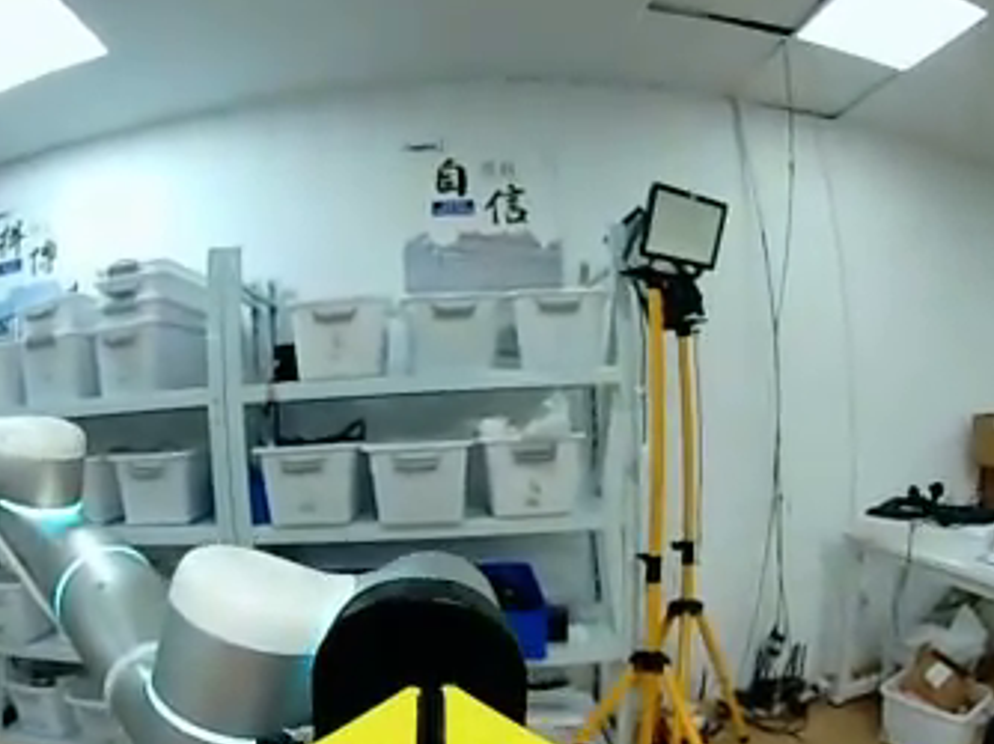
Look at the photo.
Width across the small white box at 418,477, please.
A: 0.50 metres B: 0.25 metres
Answer:
B: 0.25 metres
Depth reading at the small white box at 418,477?
A: 1.70 metres B: 1.10 metres
Answer:
A: 1.70 metres
